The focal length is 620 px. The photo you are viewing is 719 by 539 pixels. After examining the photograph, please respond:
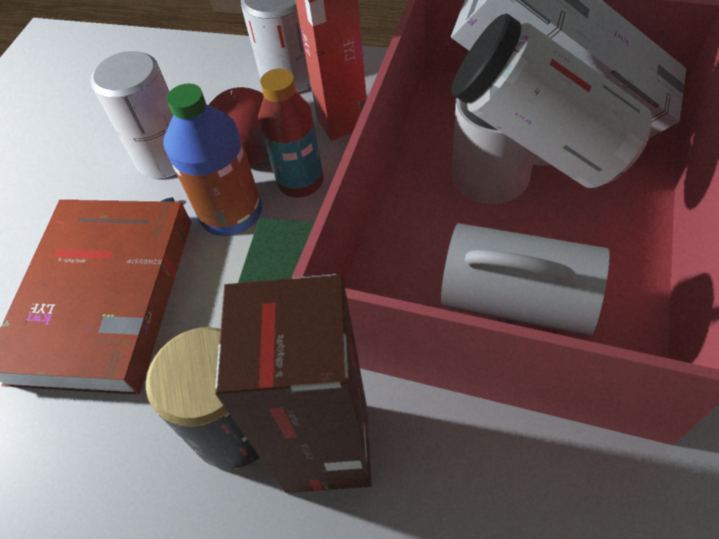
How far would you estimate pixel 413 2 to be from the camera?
62.5cm

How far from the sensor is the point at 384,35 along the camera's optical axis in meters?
2.029

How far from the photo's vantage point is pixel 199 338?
44.2 centimetres

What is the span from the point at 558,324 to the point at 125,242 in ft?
1.318

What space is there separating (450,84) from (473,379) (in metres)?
0.384

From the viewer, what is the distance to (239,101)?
0.628m

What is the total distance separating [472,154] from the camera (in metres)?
0.578

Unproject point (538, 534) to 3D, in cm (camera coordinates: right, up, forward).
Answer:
(13.2, -19.4, 45.5)

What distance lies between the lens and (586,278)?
0.430 m

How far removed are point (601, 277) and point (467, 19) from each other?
0.876 feet

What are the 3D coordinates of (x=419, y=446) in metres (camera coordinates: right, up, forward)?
(0.048, -0.142, 0.498)

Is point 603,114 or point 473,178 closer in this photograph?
point 603,114

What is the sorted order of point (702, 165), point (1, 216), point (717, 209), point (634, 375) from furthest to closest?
point (1, 216), point (702, 165), point (717, 209), point (634, 375)

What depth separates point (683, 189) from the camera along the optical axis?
0.582 metres

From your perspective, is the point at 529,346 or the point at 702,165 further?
the point at 702,165

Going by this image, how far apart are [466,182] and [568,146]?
14.1 centimetres

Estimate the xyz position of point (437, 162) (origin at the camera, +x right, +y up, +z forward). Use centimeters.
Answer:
(8.3, 11.4, 66.1)

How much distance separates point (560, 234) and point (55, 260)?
1.584ft

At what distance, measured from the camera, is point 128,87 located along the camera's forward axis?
58.3 cm

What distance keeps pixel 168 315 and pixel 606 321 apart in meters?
0.398

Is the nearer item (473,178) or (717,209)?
(717,209)

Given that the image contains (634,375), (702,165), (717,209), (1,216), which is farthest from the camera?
(1,216)

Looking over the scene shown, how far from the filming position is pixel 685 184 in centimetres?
58.0
